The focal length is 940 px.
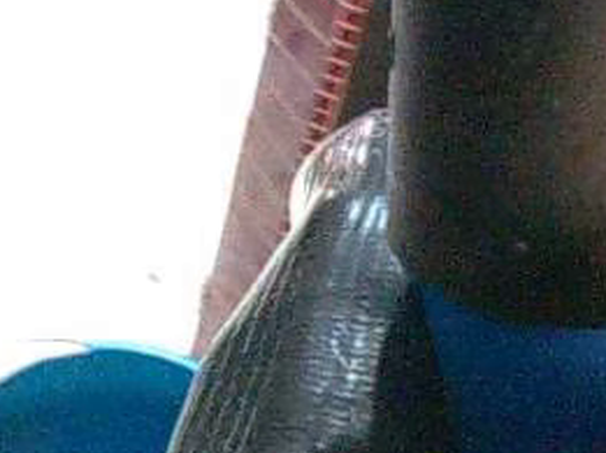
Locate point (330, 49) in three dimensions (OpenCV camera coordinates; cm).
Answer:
(2.8, -17.2, 91.4)

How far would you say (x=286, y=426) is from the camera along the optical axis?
0.06m

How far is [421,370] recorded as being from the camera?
0.06m

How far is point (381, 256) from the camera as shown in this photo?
0.07 m

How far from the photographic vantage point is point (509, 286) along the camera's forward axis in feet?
0.19

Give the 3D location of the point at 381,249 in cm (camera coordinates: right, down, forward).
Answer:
(0.6, 0.2, 6.6)

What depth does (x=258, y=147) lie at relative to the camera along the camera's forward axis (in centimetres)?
109.4

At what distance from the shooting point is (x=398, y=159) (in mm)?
61

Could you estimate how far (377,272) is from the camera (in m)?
0.07

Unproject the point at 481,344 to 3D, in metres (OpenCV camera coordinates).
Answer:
(0.011, 0.007, 0.060)

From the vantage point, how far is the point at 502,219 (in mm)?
55

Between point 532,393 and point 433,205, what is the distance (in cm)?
1.4

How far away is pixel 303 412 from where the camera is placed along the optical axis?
0.06 m
